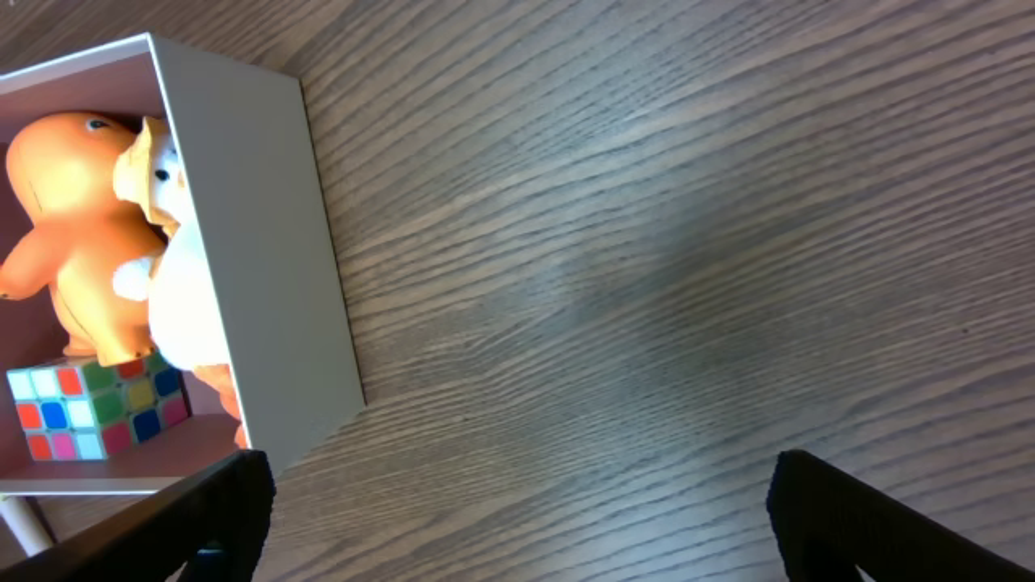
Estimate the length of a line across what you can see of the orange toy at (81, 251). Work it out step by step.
Actual span ≈ 13.4 cm
Endpoints: (76, 354), (90, 114)
Apparent span = sqrt((90 - 76)^2 + (354 - 114)^2) = 240 px
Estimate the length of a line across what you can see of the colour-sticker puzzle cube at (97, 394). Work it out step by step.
Actual span ≈ 5.5 cm
Endpoints: (90, 359), (111, 454)
Apparent span = sqrt((111 - 90)^2 + (454 - 359)^2) = 97 px
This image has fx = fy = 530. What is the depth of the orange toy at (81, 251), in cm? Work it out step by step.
Distance = focal length * actual span / apparent span = 530 * 13.4 / 240 = 29.6 cm
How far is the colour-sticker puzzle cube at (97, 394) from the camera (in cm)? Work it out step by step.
Distance = focal length * actual span / apparent span = 530 * 5.5 / 97 = 30.1 cm
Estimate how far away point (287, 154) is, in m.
0.26
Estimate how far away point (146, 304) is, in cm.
27.8
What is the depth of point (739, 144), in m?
0.24
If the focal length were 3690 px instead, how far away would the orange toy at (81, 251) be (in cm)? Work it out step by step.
Distance = focal length * actual span / apparent span = 3690 * 13.4 / 240 = 206.0 cm
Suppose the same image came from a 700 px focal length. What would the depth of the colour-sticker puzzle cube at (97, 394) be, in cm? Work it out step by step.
Distance = focal length * actual span / apparent span = 700 * 5.5 / 97 = 39.7 cm
